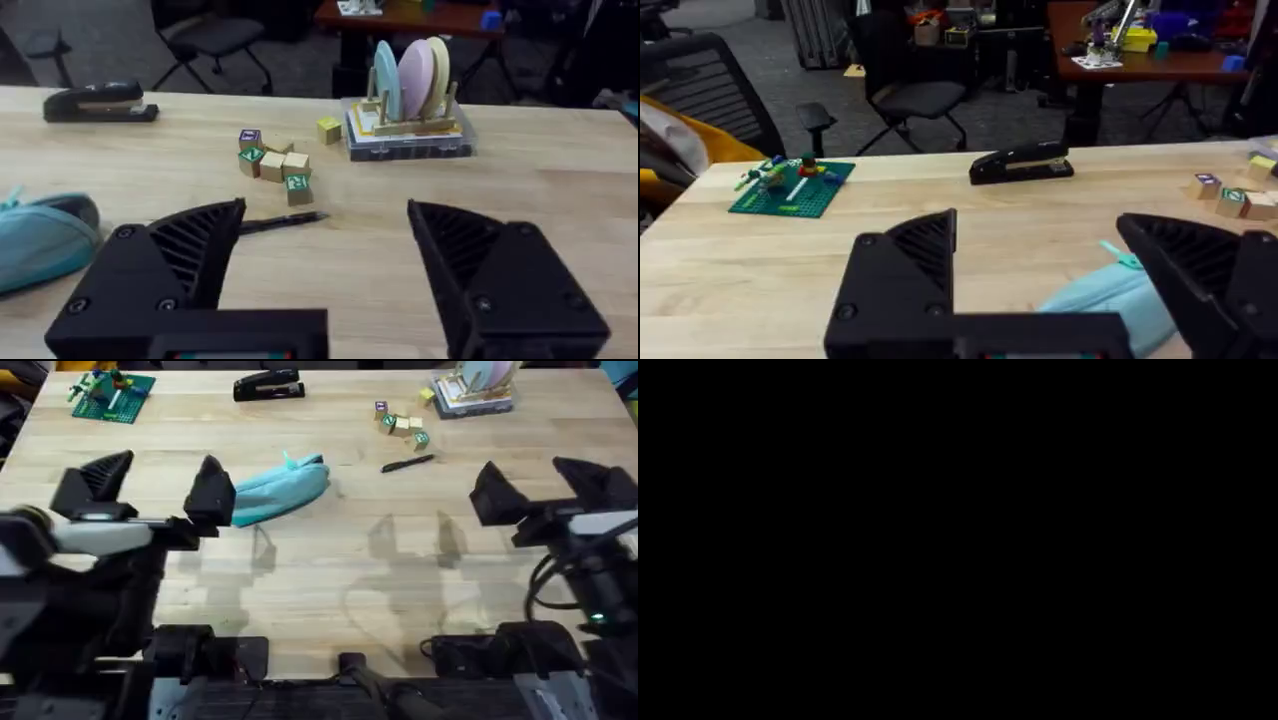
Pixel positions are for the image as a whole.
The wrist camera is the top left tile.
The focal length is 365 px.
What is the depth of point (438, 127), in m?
0.549
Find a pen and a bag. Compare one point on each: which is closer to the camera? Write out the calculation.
Pen: at (284, 223), depth ≈ 45.8 cm
Bag: at (40, 241), depth ≈ 37.0 cm
Depths: 37.0 < 45.8
Closer: bag
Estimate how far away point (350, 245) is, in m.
0.440
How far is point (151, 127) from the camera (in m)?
0.618
